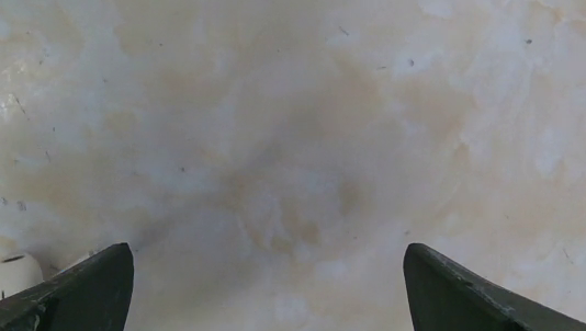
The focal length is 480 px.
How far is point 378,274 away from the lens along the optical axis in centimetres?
19.0

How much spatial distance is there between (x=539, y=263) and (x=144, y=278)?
0.177 m

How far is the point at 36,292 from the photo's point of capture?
0.323 feet

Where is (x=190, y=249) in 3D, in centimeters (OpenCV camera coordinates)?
(-3.5, 2.9, 16.1)

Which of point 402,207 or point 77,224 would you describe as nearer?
point 77,224

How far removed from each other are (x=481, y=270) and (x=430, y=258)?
97 mm

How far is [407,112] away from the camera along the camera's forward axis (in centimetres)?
18.0

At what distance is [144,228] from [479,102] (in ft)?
0.446

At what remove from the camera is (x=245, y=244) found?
167mm

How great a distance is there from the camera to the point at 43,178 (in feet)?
0.461

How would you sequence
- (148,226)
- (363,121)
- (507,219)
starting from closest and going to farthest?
1. (148,226)
2. (363,121)
3. (507,219)

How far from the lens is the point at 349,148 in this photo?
17.5 cm

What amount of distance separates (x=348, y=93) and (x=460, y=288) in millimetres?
86

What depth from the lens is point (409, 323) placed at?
0.200 metres

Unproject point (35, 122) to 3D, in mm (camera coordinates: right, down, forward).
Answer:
(-76, -13, 137)

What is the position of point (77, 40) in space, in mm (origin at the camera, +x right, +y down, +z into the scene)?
(-63, -36, 137)

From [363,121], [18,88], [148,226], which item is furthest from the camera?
[363,121]

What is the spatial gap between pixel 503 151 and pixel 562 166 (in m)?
0.036

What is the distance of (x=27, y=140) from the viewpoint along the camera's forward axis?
13.7 cm

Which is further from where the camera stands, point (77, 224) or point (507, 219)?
point (507, 219)

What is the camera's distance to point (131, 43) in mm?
143

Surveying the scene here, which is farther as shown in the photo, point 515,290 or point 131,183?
point 515,290
